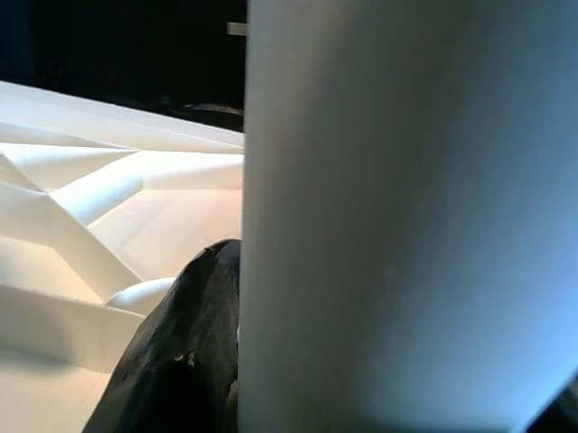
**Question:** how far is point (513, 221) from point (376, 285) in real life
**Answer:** Straight line: 0.8 in.

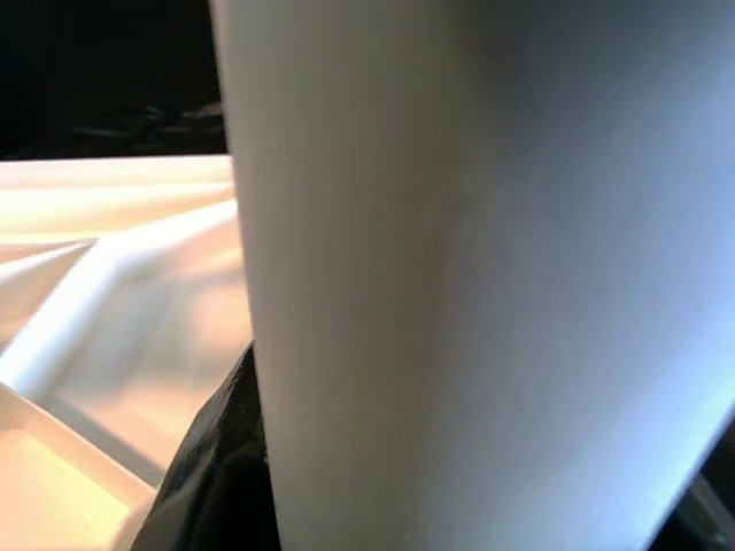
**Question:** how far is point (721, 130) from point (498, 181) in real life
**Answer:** Straight line: 0.9 in.

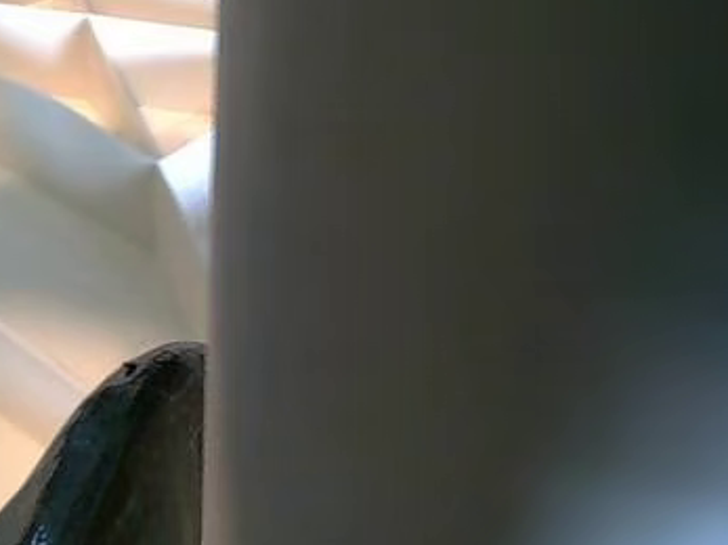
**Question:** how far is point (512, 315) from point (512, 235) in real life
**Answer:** Straight line: 0.2 in.

